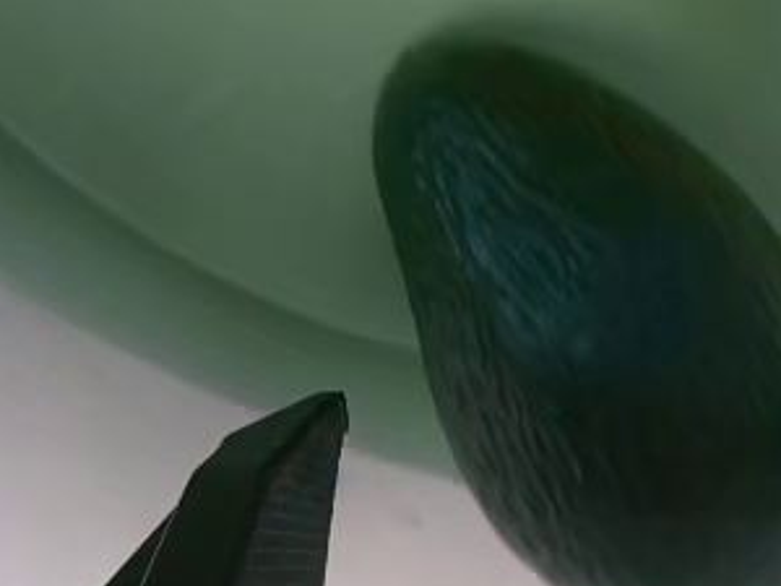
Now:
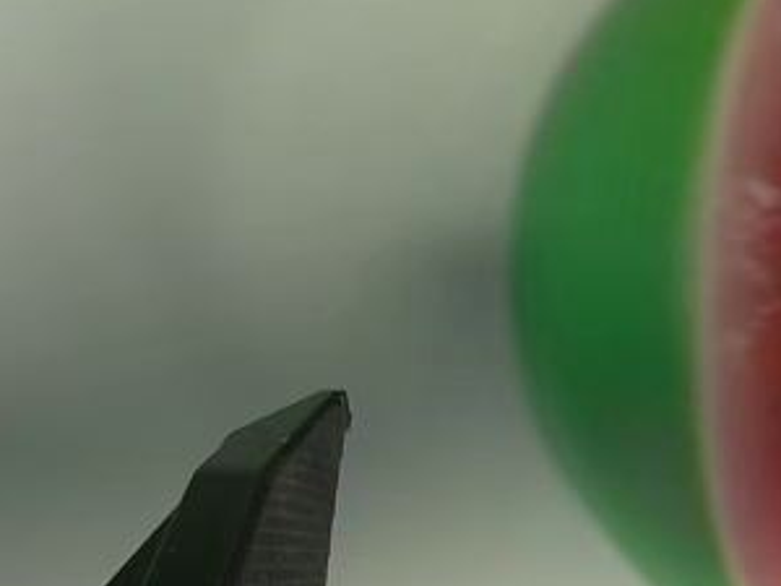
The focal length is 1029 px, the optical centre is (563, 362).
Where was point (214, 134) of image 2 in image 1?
out of view
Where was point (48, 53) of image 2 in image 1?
out of view
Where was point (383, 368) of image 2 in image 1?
out of view
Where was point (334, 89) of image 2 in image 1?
out of view
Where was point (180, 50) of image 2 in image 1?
out of view
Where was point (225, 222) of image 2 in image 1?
out of view
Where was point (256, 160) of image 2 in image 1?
out of view
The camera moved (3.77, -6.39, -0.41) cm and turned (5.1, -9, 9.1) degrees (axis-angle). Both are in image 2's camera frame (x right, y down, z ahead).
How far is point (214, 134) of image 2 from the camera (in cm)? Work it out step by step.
Match in image 1: out of view, so can't triangulate
Depth by eye ≈ 16.4 cm
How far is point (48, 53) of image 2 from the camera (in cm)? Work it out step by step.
Match in image 1: out of view, so can't triangulate
Depth by eye ≈ 15.9 cm
